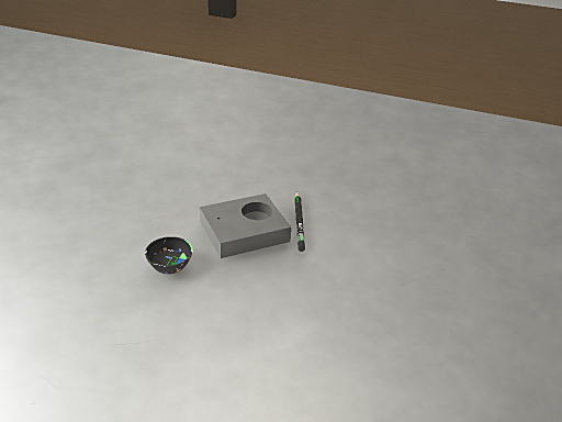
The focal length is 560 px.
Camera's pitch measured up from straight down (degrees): 55°
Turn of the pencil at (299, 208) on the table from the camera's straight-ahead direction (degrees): 3°
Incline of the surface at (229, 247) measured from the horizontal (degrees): 89°
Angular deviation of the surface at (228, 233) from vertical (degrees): 90°
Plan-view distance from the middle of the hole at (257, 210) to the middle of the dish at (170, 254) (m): 0.142 metres
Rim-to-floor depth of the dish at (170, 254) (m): 0.016 metres
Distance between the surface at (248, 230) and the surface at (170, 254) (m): 0.107 metres
